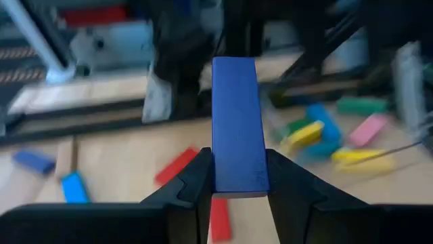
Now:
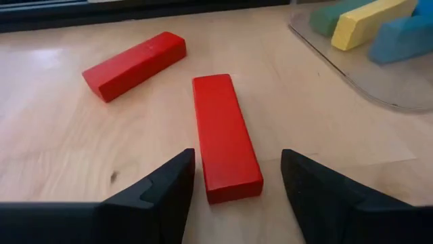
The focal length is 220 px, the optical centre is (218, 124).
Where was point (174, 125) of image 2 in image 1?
hidden
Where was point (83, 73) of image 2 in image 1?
[156, 177]
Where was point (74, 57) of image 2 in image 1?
[142, 158]
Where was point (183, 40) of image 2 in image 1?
hidden
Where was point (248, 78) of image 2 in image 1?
hidden
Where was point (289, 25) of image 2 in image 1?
hidden
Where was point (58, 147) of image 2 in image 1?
hidden
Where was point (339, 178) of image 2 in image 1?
on the gripper
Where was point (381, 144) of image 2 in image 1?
hidden
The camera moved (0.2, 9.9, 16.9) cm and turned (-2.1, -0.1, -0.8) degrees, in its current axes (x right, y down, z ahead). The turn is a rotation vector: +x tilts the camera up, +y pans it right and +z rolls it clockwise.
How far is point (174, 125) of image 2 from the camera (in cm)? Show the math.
Match in image 1: hidden, so can't triangulate
Depth by eye: about 13.2 cm
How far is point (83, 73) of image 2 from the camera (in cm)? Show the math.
Match in image 1: (156, 177)
Lens distortion: small
Without the rotation = (156, 177) rotated by (2.1, 0.1, 0.8) degrees = (156, 168)
Parallax in y = 168 - 73 = 95 px
Pixels from centre = 168 - 124 = 44 px
Depth = (focal length * move down - pixels from centre * move ahead) / parallax = (220 * 9.9 - 44 * 16.9) / 95 = (2178 - 743.6) / 95 = 1434.4 / 95 = 15.1 cm
